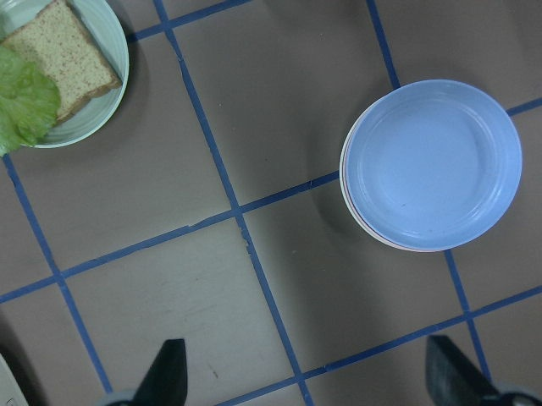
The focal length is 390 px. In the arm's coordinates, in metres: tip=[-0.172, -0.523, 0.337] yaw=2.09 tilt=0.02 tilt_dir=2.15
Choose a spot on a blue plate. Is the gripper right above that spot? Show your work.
Blue plate: at (434, 152)
Going straight down, the gripper lands at: (278, 221)
Gap right in the image ≈ 0.196 m
Gap up in the image ≈ 0.085 m
Image right, in the arm's axes = (cos(yaw), sin(yaw)) = (cos(2.09), sin(2.09)) = (-0.496, 0.868)
Image up, in the arm's axes = (-sin(yaw), cos(yaw)) = (-0.868, -0.496)
Move = gap right · image right + gap up · image up = 0.196 · (-0.496, 0.868) + 0.085 · (-0.868, -0.496) = (-0.171, 0.128) m
Goal = tip + move = (-0.172, -0.523) + (-0.171, 0.128) = (-0.343, -0.395) m
Length of the move = √((-0.171)² + 0.128²) = 0.214 m
Lined up (within 0.02 m)? 0.214 ≥ 0.02, so no
